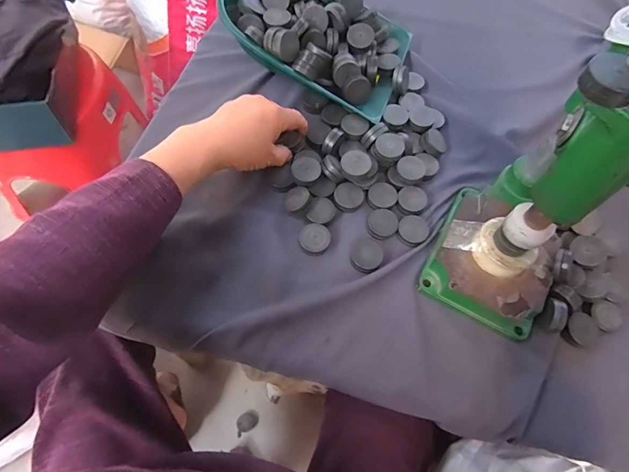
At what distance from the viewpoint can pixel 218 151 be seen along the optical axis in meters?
0.361

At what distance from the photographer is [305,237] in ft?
1.368

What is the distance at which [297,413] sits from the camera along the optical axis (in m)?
0.792

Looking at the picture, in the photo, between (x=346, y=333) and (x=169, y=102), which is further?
(x=169, y=102)

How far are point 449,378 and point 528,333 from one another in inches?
3.82

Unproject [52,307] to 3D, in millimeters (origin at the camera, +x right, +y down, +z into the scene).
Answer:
(-187, 51, 284)

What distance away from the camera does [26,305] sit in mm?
273

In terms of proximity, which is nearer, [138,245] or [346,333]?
[138,245]

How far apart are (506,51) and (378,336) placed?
1.625ft

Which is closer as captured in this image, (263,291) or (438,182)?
(263,291)

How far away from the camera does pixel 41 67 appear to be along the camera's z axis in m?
0.646

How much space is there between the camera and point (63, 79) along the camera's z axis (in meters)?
0.760

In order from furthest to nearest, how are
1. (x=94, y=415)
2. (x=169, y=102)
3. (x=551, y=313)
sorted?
(x=169, y=102)
(x=94, y=415)
(x=551, y=313)

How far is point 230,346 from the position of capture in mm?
369

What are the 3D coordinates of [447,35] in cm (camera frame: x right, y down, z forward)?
(20.0, -30.1, 59.9)

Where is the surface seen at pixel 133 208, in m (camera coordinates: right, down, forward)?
(-0.145, -0.022, 0.318)

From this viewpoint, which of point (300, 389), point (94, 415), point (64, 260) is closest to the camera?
point (64, 260)

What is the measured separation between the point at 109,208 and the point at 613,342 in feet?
1.584

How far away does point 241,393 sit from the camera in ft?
2.669

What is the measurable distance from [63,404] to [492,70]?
693mm

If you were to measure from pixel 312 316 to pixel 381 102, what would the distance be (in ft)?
0.908

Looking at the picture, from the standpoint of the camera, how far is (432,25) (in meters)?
0.598

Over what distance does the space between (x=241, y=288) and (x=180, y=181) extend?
0.119 metres
